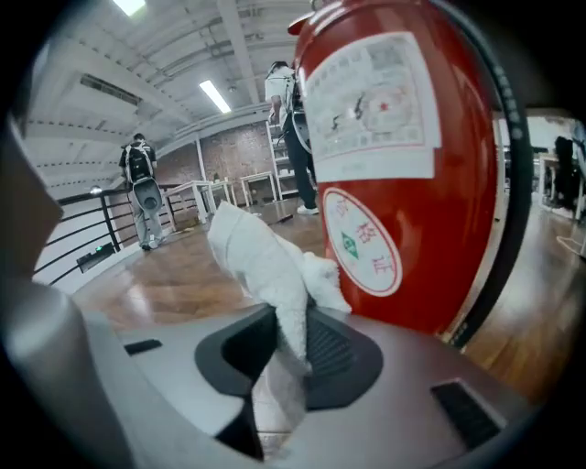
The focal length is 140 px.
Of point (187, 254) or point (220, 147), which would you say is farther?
point (220, 147)

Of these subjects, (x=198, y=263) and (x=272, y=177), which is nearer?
(x=198, y=263)

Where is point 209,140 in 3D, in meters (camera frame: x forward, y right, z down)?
(3.260, -2.496, -2.732)

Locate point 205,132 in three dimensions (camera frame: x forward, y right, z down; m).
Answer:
(3.127, -2.597, -2.968)

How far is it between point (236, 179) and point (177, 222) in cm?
214.9

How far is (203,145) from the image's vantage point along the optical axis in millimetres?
3269

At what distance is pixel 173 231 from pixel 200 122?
296.3 centimetres

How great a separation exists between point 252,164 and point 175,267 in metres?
3.685

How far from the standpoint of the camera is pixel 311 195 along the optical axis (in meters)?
1.226

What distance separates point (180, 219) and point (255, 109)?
330.2 cm

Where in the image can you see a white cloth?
(265, 266)

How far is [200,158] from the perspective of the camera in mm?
3338

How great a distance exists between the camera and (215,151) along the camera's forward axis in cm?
338.9

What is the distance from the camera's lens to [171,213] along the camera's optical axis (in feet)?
7.231

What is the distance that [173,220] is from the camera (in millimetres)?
2214

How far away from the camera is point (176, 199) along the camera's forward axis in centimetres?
235.3

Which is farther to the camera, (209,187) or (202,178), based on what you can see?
(202,178)

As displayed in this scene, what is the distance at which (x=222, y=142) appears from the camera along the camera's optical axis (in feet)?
10.951
